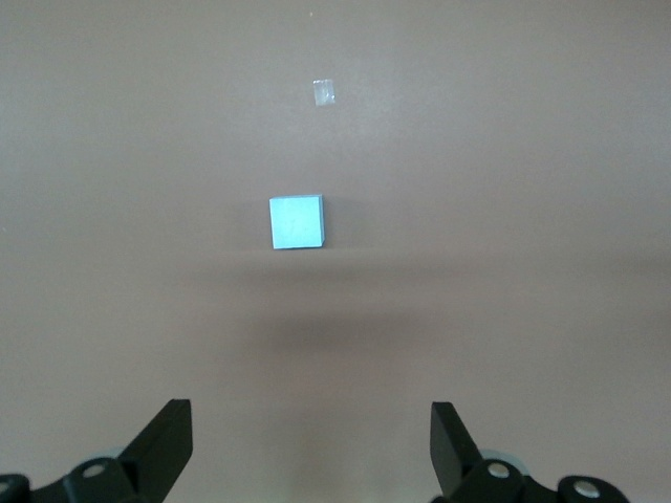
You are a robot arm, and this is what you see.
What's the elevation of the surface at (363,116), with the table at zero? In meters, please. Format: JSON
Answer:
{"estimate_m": 0.000}
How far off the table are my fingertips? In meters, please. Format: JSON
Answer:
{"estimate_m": 0.397}
